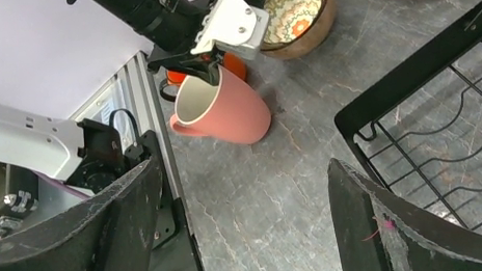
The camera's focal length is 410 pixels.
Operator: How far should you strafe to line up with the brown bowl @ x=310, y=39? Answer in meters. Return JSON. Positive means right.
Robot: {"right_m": 0.079}
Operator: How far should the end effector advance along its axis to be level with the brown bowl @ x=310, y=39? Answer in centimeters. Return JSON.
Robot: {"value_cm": 31.3}
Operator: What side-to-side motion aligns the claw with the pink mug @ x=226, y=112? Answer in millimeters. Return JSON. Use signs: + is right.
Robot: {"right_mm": -23}
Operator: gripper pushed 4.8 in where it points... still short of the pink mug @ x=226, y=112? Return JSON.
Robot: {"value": true}
